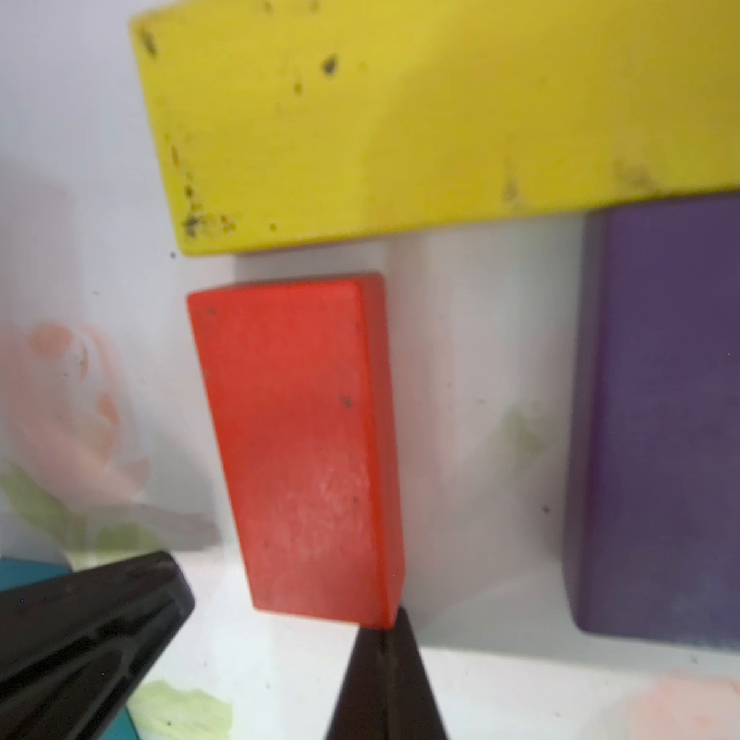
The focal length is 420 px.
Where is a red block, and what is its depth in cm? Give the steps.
Pixel: (300, 448)
Endpoints: (285, 281), (309, 617)
Apparent size = √((309 - 285)² + (617 - 281)²) = 337 px
Actual size ≈ 5.7 cm
Depth = focal length × actual size / apparent size = 420 × 5.7 / 337 = 7.1 cm
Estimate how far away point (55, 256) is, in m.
0.085
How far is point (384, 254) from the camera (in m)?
0.069
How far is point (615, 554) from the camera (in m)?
0.060
